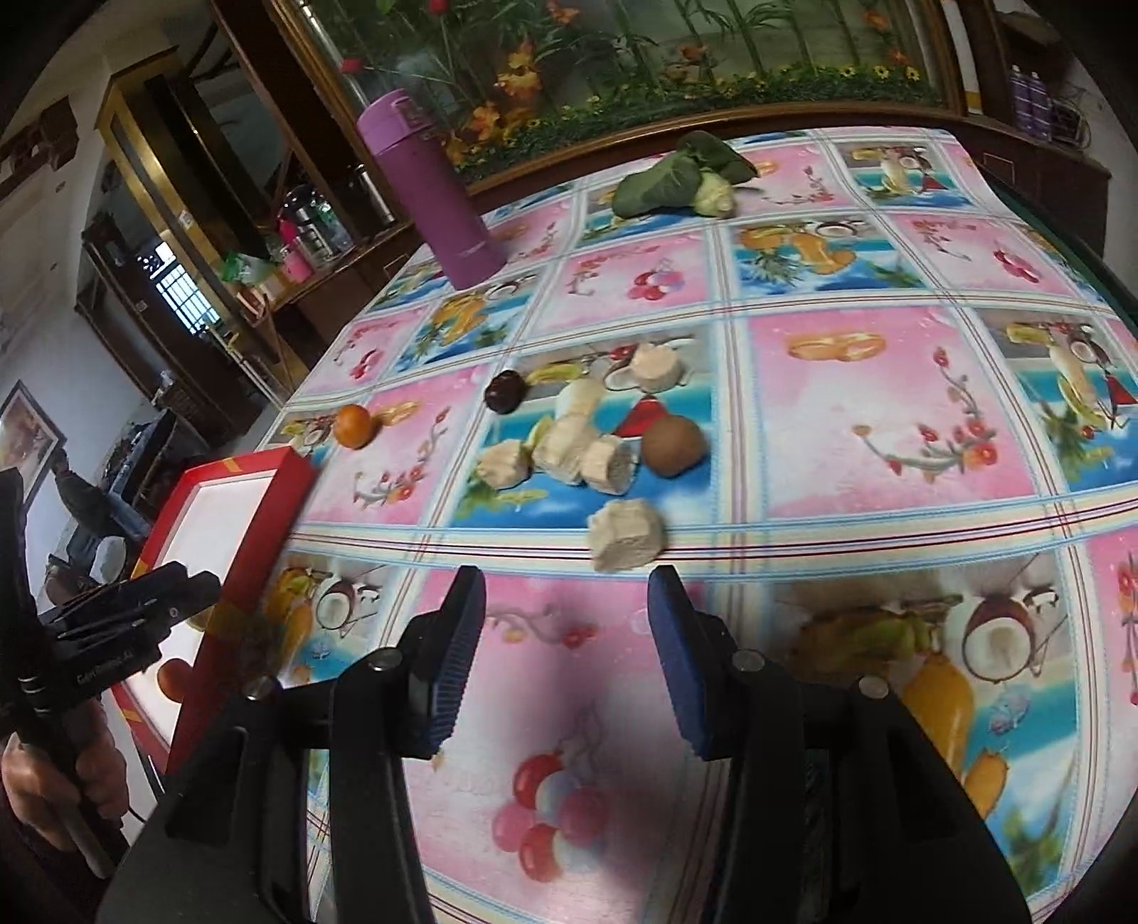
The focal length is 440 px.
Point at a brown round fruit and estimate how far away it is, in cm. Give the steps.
Position in the image: (673, 444)
Edge pixels: (642, 461), (699, 428)
Span in the image = √((699 − 642)² + (461 − 428)²) = 66 px
Physical span ≈ 2.6 cm
Distance from the camera = focal length × physical span / span in the image = 440 × 2.6 / 66 = 17.3 cm
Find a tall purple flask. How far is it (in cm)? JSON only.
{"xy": [400, 142], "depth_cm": 29.3}
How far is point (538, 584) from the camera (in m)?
0.166
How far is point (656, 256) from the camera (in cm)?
30.4
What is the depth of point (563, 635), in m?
0.148
